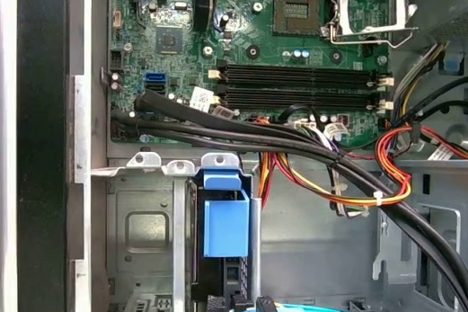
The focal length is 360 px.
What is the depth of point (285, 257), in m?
0.332
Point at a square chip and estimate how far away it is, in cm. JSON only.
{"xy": [295, 4], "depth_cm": 30.9}
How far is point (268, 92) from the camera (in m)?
0.302
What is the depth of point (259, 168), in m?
0.258
